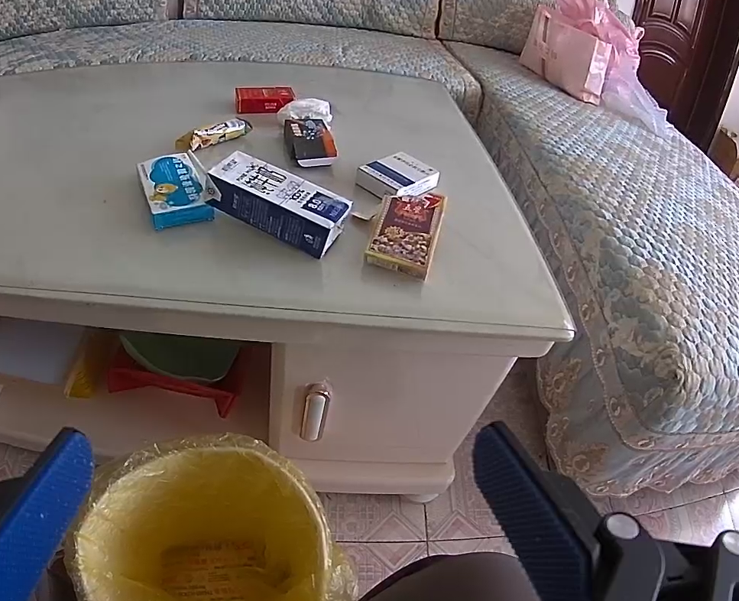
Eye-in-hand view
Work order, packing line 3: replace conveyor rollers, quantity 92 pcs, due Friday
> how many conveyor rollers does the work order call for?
It calls for 92 pcs.
> What depth does the camera see the spot at pixel <562, 358> at?
74.3 cm
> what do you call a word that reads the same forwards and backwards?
It's called a palindrome.
> Which sits further from the lens, the dark blue carton seen at <280, 203> or the yellow liner seen at <207, 562>?
The yellow liner
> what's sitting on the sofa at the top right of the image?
pink and clear bags
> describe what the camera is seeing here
Several small boxes and wrappers lie on a pale coffee table beside a quilted sofa, with a yellow-lined bin in front.
> Please report the distance between the lens and the coffee table seen at <58, 283>.
34.6 cm
